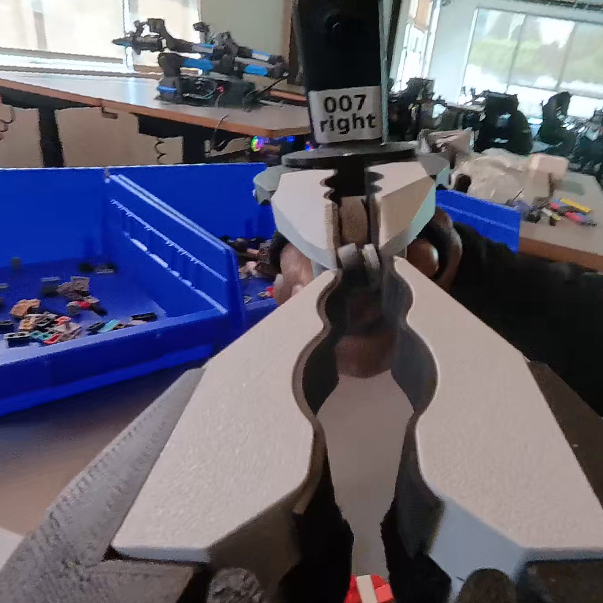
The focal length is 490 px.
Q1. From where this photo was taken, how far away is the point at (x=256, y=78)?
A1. About 122.6 in.

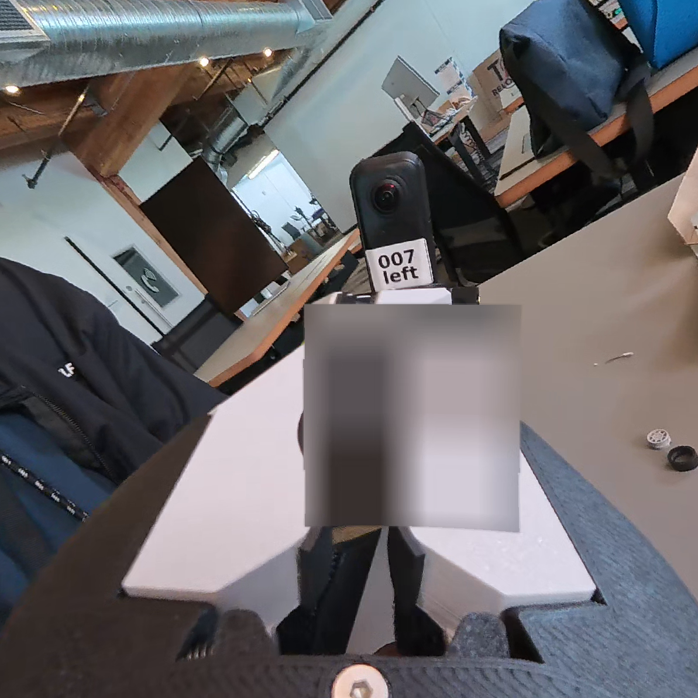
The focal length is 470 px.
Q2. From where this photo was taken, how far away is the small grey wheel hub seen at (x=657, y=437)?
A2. About 10.9 in.

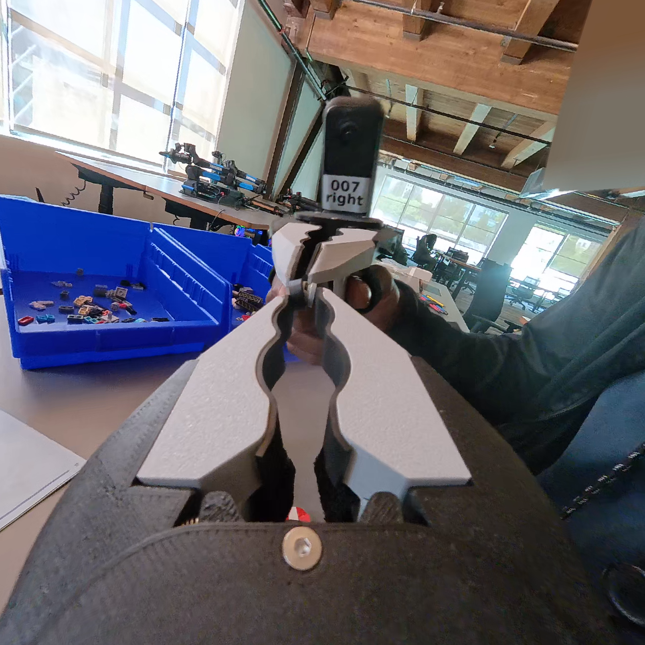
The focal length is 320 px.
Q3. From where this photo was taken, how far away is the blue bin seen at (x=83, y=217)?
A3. About 18.9 in.

